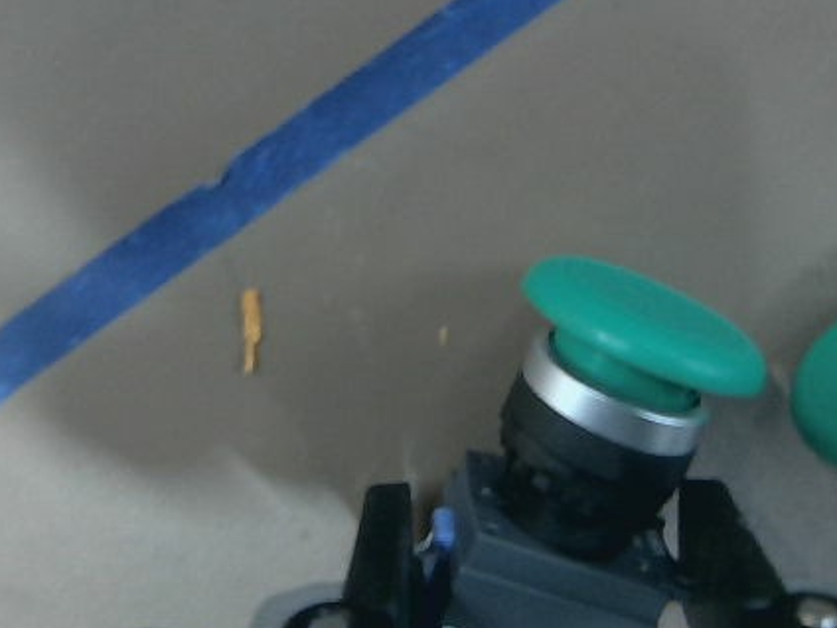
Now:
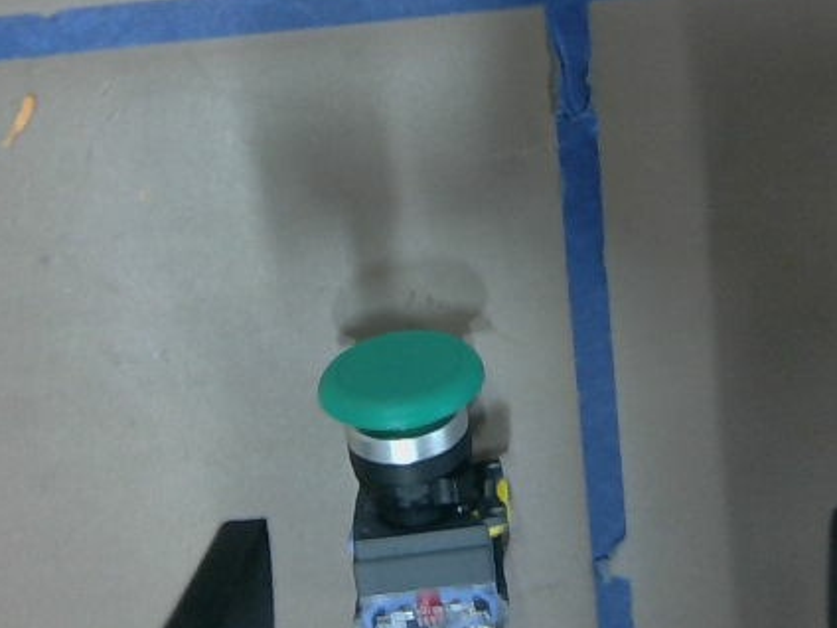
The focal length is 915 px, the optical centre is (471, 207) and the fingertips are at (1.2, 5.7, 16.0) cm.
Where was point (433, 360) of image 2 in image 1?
out of view
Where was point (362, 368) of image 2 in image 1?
out of view
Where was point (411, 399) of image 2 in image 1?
out of view
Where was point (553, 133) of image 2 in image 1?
out of view
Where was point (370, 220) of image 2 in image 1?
[741, 206]
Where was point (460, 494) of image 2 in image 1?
out of view
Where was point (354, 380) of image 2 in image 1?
out of view
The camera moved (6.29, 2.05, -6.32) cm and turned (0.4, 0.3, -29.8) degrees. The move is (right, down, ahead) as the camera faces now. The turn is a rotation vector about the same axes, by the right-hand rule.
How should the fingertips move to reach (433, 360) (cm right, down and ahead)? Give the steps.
In image 1: out of view, so can't triangulate
Depth ≈ 21.3 cm
Right of the camera = (x - centre x) * depth / focal length = (433 - 471) * 21.3 / 915 = -0.9 cm
Down from the camera = (y - centre y) * depth / focal length = (360 - 207) * 21.3 / 915 = 3.6 cm
Offset = (right, down, depth) - fingertips = (-0.9, 3.6, 21.3) - (1.2, 5.7, 16.0) = (-2.1, -2.1, 5.3) cm
Would the fingertips close on that exact spot? no
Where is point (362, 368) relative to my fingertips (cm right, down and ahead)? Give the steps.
In image 1: out of view, so can't triangulate
Depth ≈ 21.3 cm
Right of the camera = (x - centre x) * depth / focal length = (362 - 471) * 21.3 / 915 = -2.5 cm
Down from the camera = (y - centre y) * depth / focal length = (368 - 207) * 21.3 / 915 = 3.7 cm
Offset = (right, down, depth) - fingertips = (-2.5, 3.7, 21.3) - (1.2, 5.7, 16.0) = (-3.7, -2.0, 5.3) cm
Would the fingertips close on that exact spot? no
